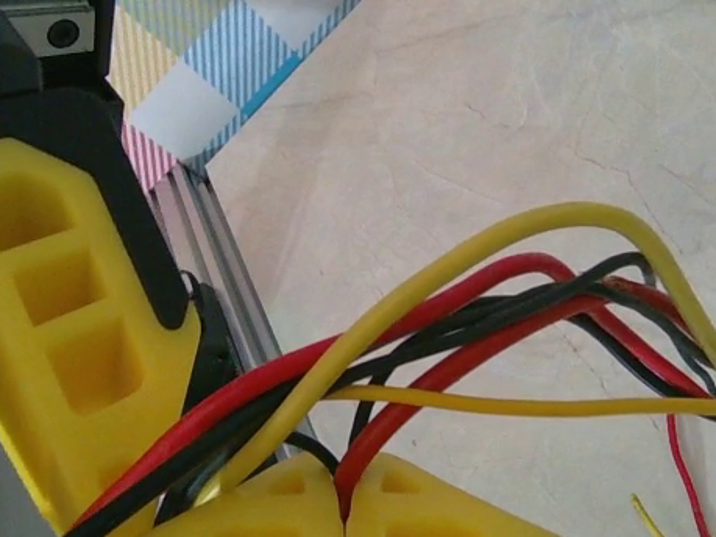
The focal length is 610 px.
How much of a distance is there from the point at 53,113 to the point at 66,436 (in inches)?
1.83

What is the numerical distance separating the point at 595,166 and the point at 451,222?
0.091 metres

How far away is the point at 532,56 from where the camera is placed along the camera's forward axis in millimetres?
416

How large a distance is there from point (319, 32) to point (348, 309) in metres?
0.376

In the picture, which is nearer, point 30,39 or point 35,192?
point 35,192

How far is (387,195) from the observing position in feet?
1.446

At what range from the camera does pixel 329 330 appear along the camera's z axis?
41.3cm

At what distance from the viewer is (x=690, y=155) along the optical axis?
31.5 centimetres

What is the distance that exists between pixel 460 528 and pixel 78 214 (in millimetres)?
64

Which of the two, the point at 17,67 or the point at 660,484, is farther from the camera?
the point at 660,484

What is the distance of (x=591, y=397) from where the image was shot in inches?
11.40

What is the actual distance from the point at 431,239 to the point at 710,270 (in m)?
0.161

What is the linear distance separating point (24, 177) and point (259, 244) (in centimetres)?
42.9

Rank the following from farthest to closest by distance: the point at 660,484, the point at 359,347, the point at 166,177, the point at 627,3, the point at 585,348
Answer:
the point at 166,177 → the point at 627,3 → the point at 585,348 → the point at 660,484 → the point at 359,347

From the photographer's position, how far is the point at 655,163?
12.78 inches

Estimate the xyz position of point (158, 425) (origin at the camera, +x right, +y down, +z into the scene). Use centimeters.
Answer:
(-2.6, 2.1, 8.0)

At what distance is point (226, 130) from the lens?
681 mm

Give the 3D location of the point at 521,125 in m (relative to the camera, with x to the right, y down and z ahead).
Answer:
(0.105, -0.091, 0.394)

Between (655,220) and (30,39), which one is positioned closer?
(30,39)

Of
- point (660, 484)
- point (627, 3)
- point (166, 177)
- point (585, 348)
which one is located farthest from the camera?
point (166, 177)

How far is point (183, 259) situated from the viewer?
57.2 cm

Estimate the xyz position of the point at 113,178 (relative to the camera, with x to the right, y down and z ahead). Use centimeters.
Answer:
(-3.6, -1.3, 8.9)

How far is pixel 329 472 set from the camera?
0.280 feet
